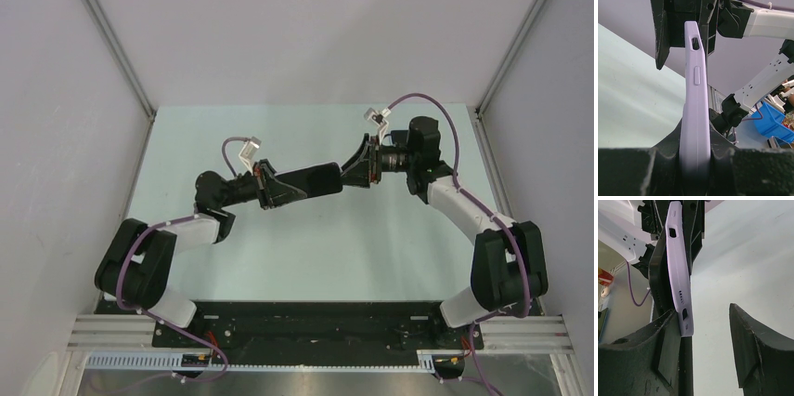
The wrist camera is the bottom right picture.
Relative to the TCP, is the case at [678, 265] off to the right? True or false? False.
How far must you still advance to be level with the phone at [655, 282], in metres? Along the tool axis, the phone at [655, 282] sits beyond the tool tip by 0.008 metres.
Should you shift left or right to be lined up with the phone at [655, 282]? With the gripper as reference, the phone at [655, 282] sits to the left.
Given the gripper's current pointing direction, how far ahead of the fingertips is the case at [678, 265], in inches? In the pointing direction, the distance still to close between the jaws and the case at [678, 265] is 0.5 inches.
